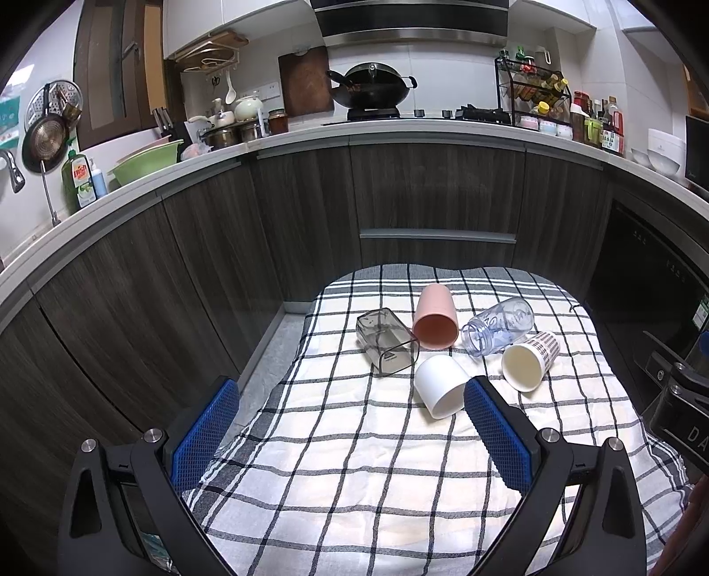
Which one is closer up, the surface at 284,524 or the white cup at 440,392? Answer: the surface at 284,524
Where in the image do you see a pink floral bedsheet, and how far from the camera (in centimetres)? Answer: I don't see the pink floral bedsheet anywhere in the frame.
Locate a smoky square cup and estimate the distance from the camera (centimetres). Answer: 386,340, 37 centimetres
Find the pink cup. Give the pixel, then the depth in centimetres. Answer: 435,315, 38 centimetres
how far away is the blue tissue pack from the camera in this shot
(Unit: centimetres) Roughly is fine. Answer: The camera can't see the blue tissue pack from here.
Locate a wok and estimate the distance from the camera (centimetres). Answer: 372,88, 76 centimetres
